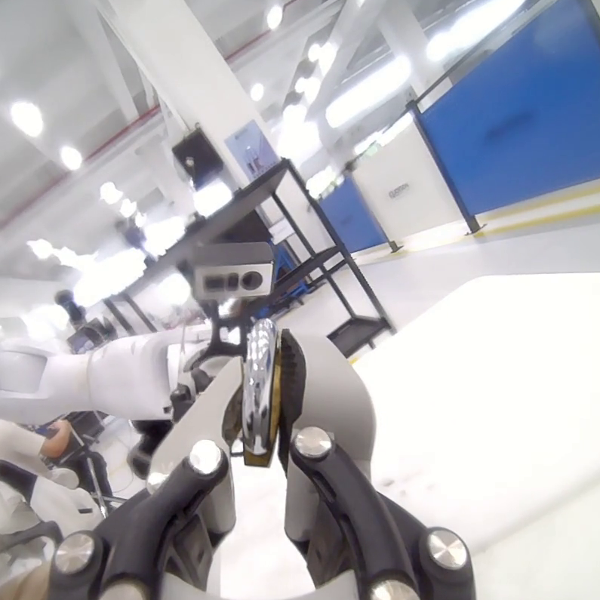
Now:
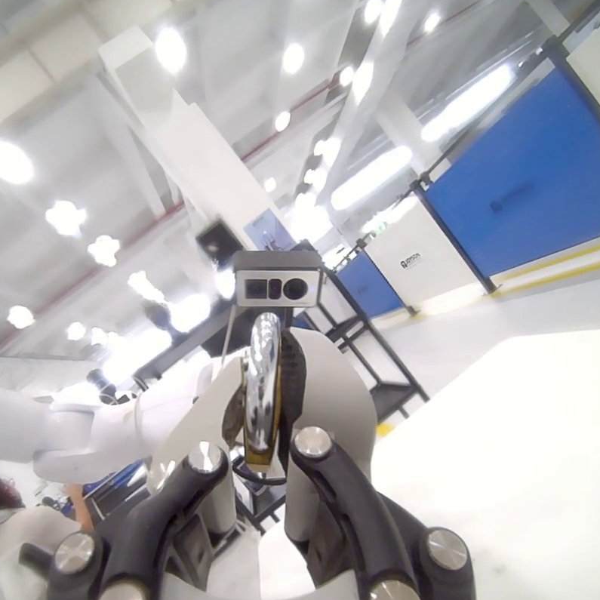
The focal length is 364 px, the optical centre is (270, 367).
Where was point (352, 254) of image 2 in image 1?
[339, 179]
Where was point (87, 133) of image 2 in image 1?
[49, 17]
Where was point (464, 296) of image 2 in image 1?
[447, 234]
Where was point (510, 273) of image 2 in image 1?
[495, 213]
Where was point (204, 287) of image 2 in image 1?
[181, 205]
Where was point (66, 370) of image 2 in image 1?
[33, 290]
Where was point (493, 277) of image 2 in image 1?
[479, 216]
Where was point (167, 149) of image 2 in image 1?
[141, 42]
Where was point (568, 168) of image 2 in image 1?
[570, 105]
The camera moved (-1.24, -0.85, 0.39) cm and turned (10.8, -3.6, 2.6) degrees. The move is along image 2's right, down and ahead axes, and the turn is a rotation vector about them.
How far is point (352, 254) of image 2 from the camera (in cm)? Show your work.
In image 1: (339, 179)
Lens distortion: small
With the camera's turn undone = (339, 179) rotated by (-10.8, 3.6, -2.6) degrees = (350, 254)
Disparity in x = 350 - 352 = -2 px, too small to triangulate
Depth by eye: about 432.3 cm
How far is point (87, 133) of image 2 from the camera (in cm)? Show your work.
In image 1: (49, 17)
Lens distortion: too large to triangulate
Depth by eye: about 358.1 cm
